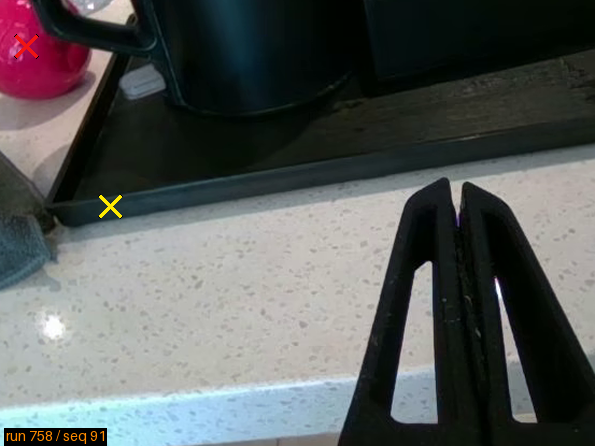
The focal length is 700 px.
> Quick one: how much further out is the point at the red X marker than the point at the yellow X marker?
0.091 m
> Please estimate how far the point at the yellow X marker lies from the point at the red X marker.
0.160 m
